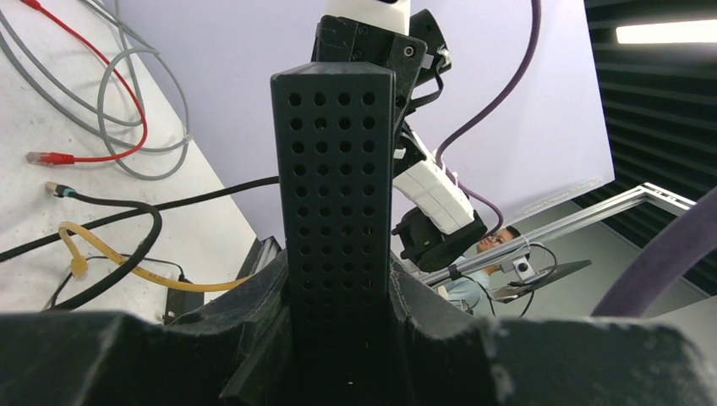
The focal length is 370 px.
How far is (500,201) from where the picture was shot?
1017mm

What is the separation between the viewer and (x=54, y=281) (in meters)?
0.385

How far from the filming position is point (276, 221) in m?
0.944

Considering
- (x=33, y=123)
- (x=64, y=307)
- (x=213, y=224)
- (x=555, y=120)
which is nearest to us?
(x=64, y=307)

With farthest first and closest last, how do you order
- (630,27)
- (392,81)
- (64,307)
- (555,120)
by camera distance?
(630,27) → (555,120) → (64,307) → (392,81)

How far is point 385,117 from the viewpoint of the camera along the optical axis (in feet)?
0.250

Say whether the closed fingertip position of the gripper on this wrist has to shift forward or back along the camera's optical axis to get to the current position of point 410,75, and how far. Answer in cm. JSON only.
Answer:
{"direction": "forward", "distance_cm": 8.1}

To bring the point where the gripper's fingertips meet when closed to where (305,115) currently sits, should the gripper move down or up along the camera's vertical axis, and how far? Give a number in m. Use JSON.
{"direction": "up", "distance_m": 0.036}

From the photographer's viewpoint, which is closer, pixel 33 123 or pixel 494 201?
pixel 33 123

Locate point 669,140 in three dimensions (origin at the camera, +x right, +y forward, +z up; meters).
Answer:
(2.195, 2.534, 0.468)

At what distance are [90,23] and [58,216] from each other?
0.404 metres

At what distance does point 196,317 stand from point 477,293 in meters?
0.966

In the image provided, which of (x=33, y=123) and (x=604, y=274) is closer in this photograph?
(x=33, y=123)

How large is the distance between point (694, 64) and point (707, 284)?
1.880 metres

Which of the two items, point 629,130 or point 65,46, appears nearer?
point 65,46

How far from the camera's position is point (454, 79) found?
854 mm

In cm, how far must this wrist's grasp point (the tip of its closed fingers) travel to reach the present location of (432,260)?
43.4

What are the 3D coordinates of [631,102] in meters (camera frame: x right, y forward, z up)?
(2.022, 2.659, 0.771)

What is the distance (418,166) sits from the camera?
1.332 ft

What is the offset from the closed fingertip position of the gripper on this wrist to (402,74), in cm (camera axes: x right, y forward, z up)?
(3.4, 8.0, 10.0)

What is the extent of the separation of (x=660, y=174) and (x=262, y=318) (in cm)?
352.1

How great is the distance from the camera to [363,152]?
7.9cm

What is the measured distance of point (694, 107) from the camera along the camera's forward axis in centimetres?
225.8

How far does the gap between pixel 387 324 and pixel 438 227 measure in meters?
0.456

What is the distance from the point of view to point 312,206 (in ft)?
0.275

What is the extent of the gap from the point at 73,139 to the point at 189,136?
281 millimetres

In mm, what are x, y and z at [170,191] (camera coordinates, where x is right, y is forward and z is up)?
(-328, 643, 28)
